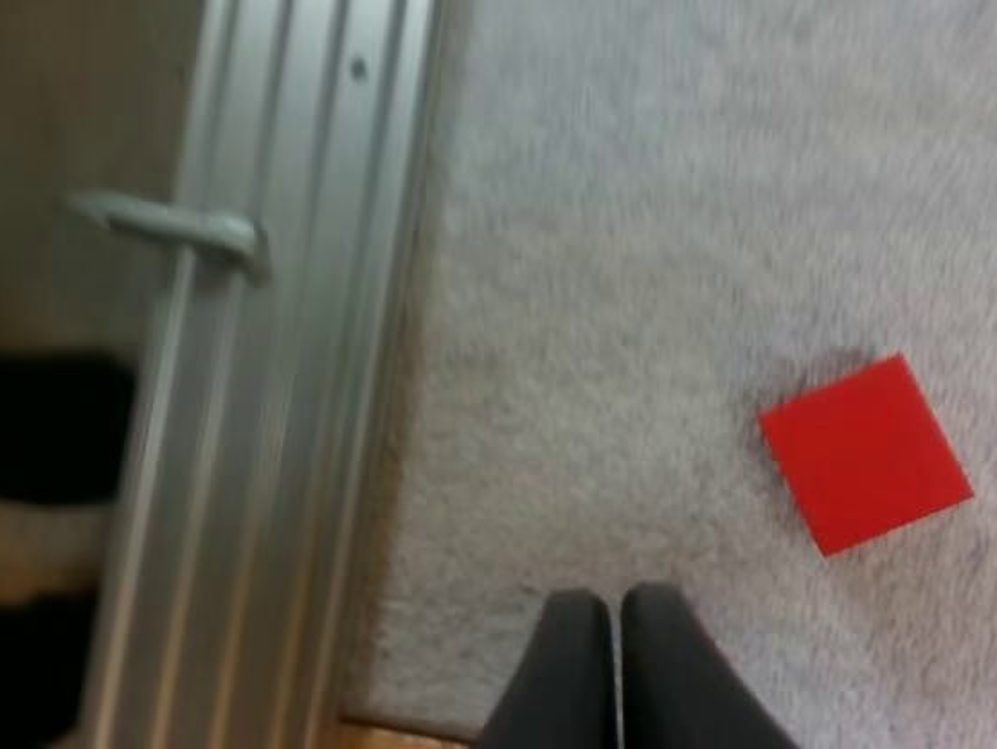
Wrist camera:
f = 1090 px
In reality, the small red cube at column 864, row 452 is 1.6 inches wide.
The camera depth at the small red cube at column 864, row 452 is 10.8 inches.
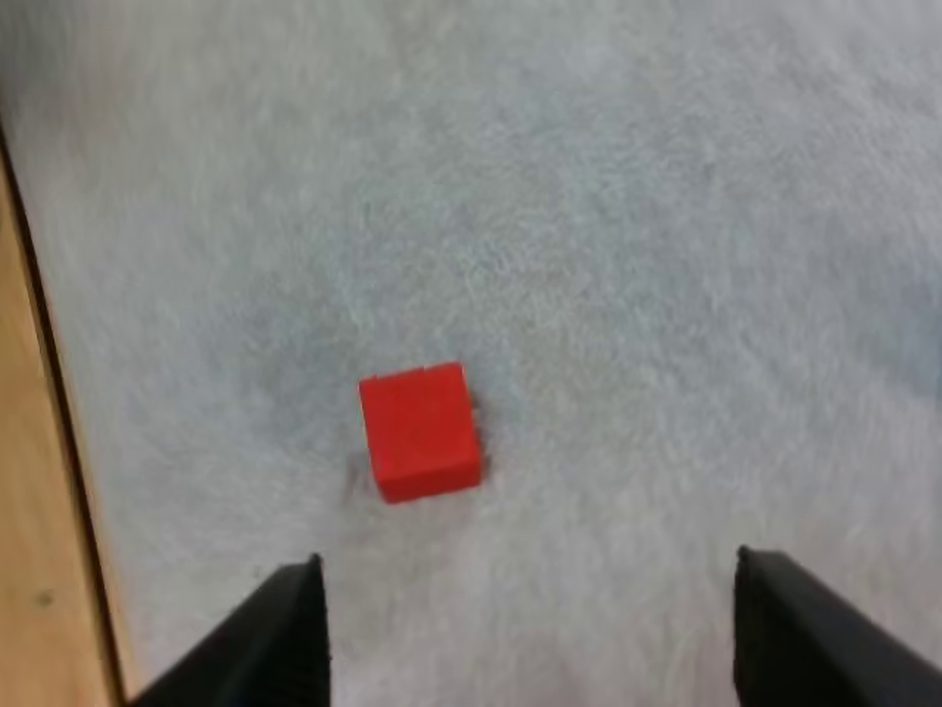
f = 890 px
In reality, the red cube at column 421, row 432 is 1.6 inches wide.
The camera depth at the red cube at column 421, row 432 is 13.0 inches.
